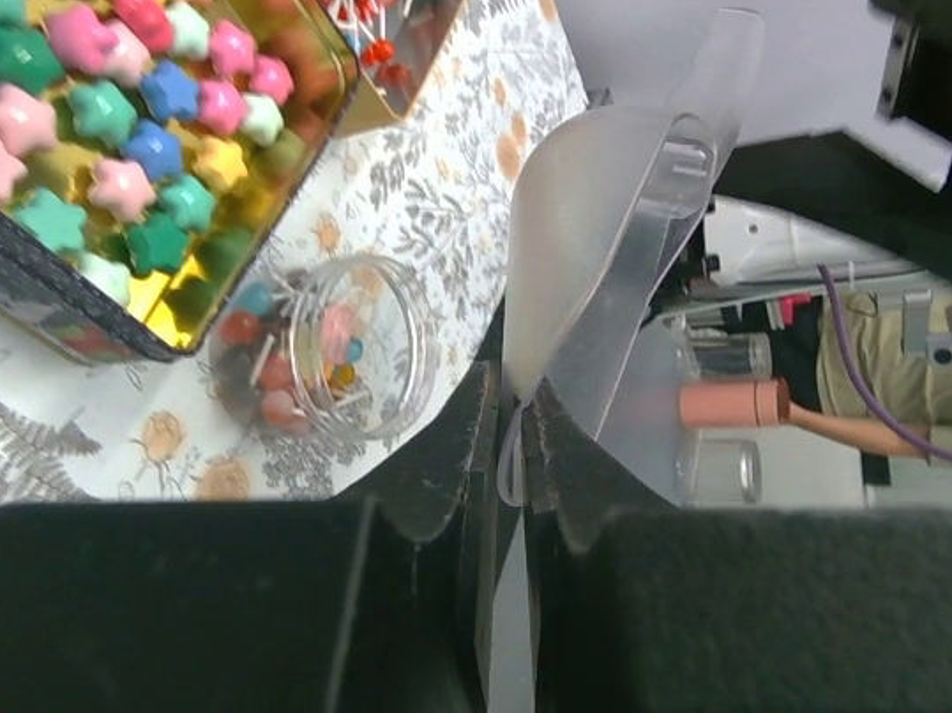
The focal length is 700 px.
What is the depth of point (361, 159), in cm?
40.7
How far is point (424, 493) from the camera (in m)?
0.080
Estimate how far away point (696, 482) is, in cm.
95.3
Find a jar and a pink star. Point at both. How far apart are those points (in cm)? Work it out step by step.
Jar: pixel (324, 350), depth ≈ 32.3 cm
Pink star: pixel (22, 120), depth ≈ 22.3 cm
Offset in the image plane ≈ 10.9 cm
Depth offset = 32.3 - 22.3 = 10.0 cm
Straight-line distance = √(offset in the image plane² + depth offset²) = √(10.9² + 10.0²) = 14.8 cm
